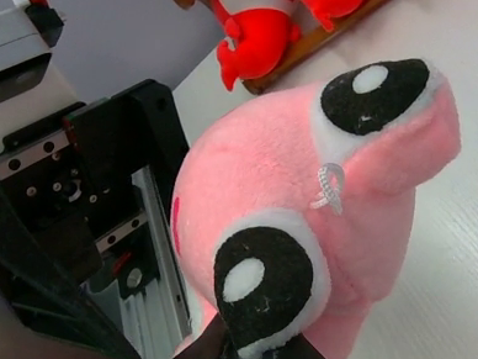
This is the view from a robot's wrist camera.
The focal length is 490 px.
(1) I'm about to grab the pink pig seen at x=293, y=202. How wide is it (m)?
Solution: To grasp the pink pig seen at x=293, y=202, the gripper must open about 0.069 meters.
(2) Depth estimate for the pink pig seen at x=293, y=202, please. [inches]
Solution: In camera coordinates, the pink pig seen at x=293, y=202 has a depth of 4.9 inches.
